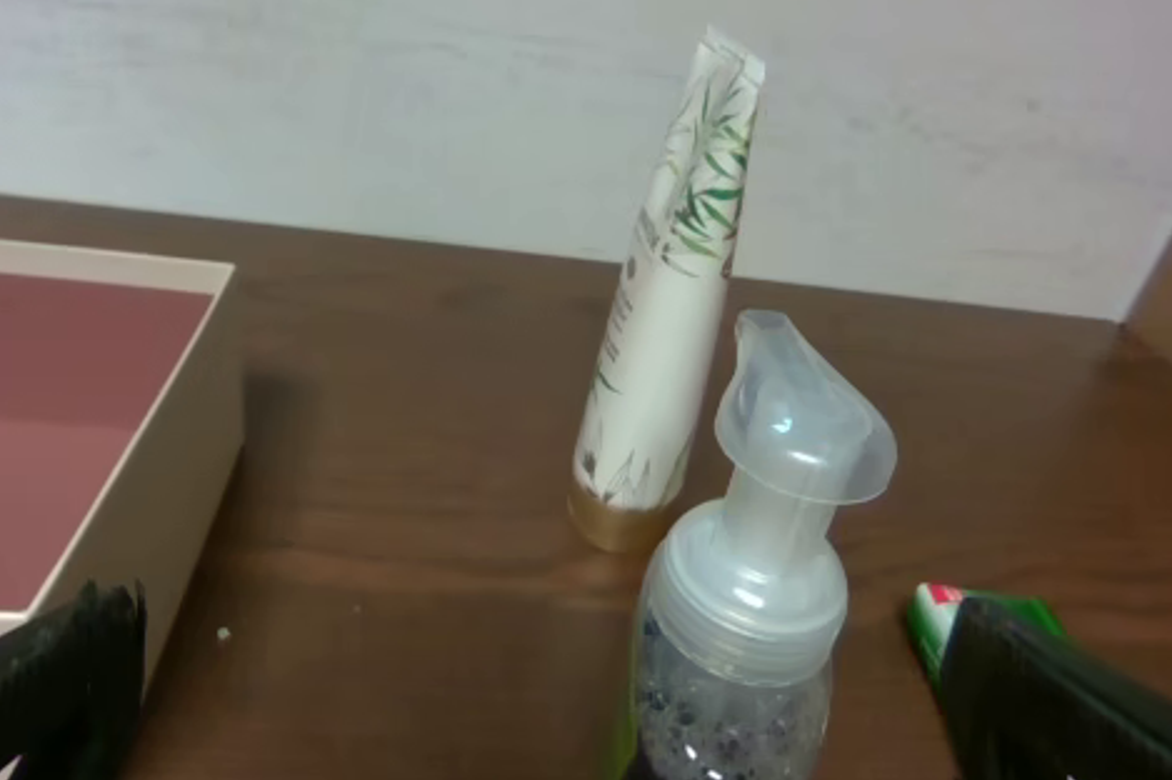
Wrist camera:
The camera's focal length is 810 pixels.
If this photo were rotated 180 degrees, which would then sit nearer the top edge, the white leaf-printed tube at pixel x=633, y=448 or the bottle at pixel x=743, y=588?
the bottle

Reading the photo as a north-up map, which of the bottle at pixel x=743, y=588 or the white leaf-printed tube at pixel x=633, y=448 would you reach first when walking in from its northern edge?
the white leaf-printed tube

